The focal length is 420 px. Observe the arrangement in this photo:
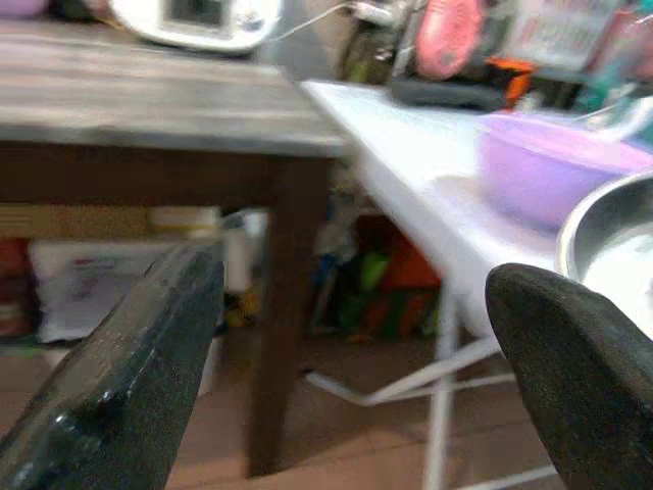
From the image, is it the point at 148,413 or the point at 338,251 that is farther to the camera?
the point at 338,251

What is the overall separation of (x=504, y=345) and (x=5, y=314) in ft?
3.94

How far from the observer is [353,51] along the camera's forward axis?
97.7 centimetres

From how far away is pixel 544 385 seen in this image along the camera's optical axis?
3.09 inches

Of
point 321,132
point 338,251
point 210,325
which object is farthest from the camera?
point 338,251

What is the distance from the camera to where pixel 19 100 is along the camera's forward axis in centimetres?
38.9

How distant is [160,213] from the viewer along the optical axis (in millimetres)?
977

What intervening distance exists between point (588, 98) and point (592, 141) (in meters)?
0.63

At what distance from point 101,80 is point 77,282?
0.52 metres

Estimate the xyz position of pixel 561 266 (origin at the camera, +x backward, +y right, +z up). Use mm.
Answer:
(-197, 110, -12)

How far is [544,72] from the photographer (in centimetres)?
84.0

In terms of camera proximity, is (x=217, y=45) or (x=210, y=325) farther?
(x=217, y=45)

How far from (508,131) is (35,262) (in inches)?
38.66

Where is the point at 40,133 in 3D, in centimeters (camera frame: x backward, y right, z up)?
(-36.3, -25.6, 9.6)

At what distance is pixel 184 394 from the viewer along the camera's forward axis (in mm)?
77

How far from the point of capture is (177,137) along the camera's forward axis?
0.40m

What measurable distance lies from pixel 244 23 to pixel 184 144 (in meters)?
0.41

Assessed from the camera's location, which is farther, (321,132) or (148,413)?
(321,132)

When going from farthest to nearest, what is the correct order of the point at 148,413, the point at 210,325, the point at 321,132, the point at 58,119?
the point at 321,132
the point at 58,119
the point at 210,325
the point at 148,413

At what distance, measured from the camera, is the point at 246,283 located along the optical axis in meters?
0.96

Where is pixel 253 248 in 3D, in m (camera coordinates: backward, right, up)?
(-0.974, -0.182, -0.015)

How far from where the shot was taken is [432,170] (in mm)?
411

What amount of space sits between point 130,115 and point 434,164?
0.31m
